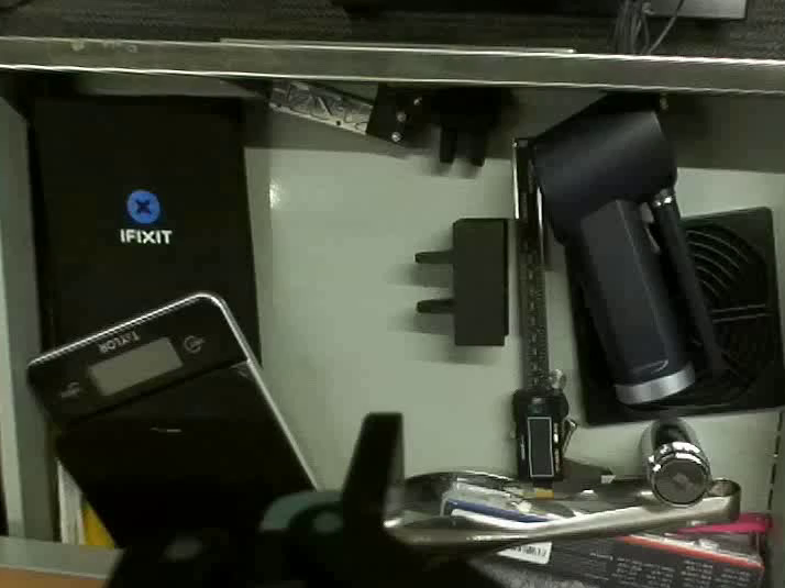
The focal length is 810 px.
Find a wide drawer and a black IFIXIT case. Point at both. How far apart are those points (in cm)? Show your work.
Wide drawer: at (421, 63), depth ≈ 43.4 cm
Black IFIXIT case: at (143, 148), depth ≈ 50.0 cm
Gap across the image ≈ 17.9 cm
Depth gap = 50.0 − 43.4 = 6.6 cm
Total distance = √(gap across the image² + depth gap²) = √(17.9² + 6.6²) = 19.1 cm
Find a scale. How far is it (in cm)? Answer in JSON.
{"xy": [136, 365], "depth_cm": 52.2}
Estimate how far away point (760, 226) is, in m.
0.48
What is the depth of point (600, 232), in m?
0.46
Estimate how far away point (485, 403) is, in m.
0.54
